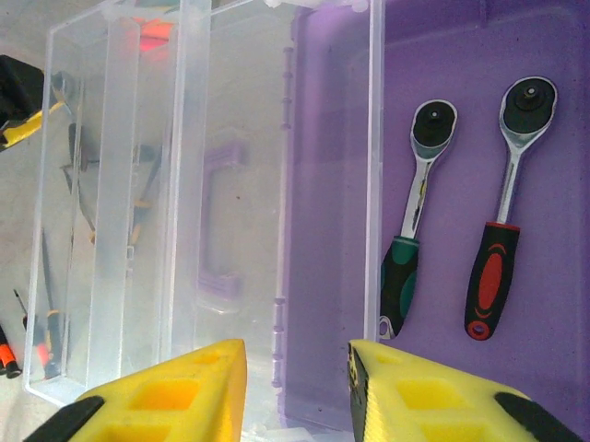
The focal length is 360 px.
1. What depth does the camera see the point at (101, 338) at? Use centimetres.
approx. 20.7 centimetres
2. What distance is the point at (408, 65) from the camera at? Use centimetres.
approx. 24.6 centimetres
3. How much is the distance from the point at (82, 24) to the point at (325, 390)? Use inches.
approx. 11.3 inches
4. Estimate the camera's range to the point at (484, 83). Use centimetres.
approx. 22.2 centimetres
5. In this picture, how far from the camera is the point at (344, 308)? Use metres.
approx. 0.257 metres
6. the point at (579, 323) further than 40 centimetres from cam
no
